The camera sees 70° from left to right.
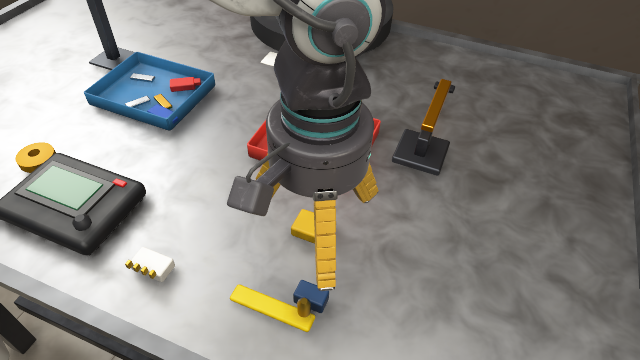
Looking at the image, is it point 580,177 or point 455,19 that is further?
point 455,19

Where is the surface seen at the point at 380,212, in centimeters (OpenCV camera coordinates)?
(9.0, 4.8, 68.4)

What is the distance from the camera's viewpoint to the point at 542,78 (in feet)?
3.060

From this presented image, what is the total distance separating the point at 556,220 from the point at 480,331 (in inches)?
9.17

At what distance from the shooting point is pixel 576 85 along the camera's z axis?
919 millimetres

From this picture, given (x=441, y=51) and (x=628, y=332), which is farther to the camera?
(x=441, y=51)

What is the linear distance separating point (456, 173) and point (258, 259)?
34.8cm

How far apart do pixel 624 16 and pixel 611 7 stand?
56 mm

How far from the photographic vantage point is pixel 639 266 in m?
0.627

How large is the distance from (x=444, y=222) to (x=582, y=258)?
191mm

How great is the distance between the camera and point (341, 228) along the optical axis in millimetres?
662

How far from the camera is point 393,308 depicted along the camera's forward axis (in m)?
0.579

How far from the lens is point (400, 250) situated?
2.095 ft

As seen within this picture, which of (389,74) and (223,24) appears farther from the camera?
(223,24)

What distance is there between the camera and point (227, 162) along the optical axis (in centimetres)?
74.7

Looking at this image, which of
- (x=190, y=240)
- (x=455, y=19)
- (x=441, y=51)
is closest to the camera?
(x=190, y=240)

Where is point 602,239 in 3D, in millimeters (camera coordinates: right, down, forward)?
(406, 85, 660)

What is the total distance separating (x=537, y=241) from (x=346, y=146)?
0.436m

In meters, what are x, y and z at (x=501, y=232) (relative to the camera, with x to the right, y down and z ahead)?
(0.262, 0.076, 0.664)

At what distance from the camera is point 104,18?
86.5 cm

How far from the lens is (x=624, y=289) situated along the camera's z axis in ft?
1.987

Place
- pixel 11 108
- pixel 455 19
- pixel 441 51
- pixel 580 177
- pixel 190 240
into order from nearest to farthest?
pixel 190 240 → pixel 580 177 → pixel 11 108 → pixel 441 51 → pixel 455 19

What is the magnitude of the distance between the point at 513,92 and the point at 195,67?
2.073 feet
